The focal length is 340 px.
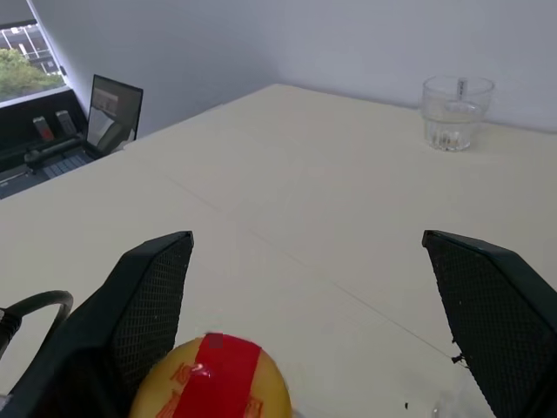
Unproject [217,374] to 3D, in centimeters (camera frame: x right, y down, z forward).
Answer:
(-1.1, 3.1, 6.4)

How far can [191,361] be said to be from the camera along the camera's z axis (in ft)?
0.217

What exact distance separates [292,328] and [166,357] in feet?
0.683

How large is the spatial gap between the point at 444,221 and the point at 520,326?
30.2 cm

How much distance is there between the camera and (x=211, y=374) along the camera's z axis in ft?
0.210

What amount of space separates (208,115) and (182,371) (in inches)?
26.81

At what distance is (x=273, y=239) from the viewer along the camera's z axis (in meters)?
0.354

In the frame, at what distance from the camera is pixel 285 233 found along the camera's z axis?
1.175 feet

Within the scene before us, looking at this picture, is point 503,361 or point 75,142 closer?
point 503,361

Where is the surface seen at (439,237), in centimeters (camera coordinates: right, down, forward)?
(4.6, 0.8, 9.5)

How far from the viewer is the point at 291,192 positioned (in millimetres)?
421

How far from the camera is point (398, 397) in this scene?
21.1cm

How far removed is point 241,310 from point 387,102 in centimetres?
48.4

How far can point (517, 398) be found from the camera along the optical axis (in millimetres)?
65

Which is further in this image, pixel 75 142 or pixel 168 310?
pixel 75 142

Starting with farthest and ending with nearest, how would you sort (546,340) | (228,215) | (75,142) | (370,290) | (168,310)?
(75,142)
(228,215)
(370,290)
(168,310)
(546,340)

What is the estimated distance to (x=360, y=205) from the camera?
0.380 meters

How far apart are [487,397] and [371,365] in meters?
0.173

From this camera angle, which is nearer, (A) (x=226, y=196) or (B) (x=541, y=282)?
(B) (x=541, y=282)

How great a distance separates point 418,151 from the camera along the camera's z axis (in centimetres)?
46.1

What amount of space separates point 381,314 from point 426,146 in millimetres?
292

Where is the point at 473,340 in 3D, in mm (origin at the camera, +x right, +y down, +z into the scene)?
(46, 30, 78)

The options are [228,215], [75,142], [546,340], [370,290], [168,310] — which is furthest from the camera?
[75,142]
